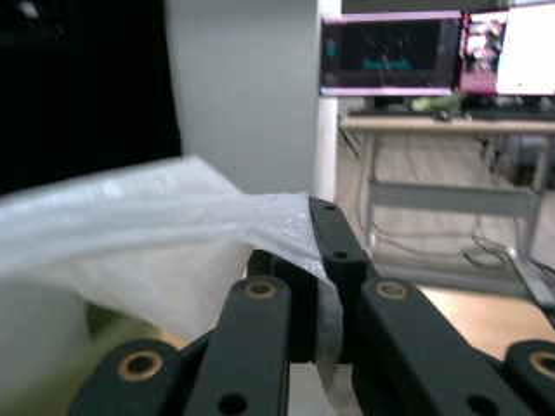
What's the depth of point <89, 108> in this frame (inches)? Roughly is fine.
56 in
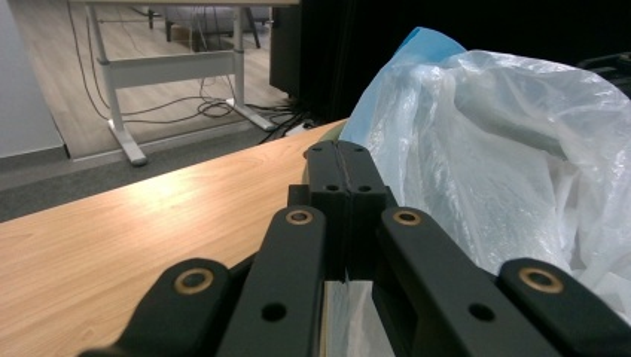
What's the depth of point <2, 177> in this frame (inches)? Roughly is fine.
53 in
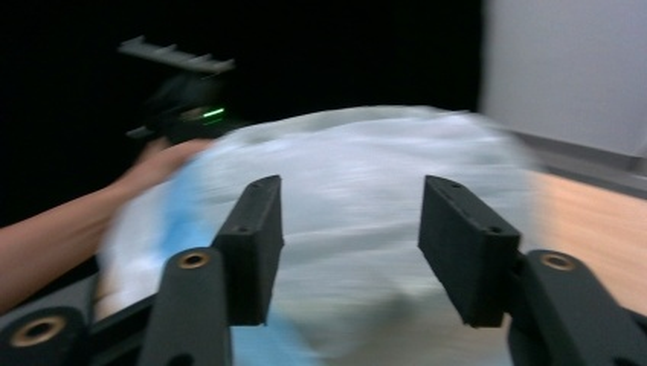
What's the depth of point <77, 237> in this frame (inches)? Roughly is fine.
13 in
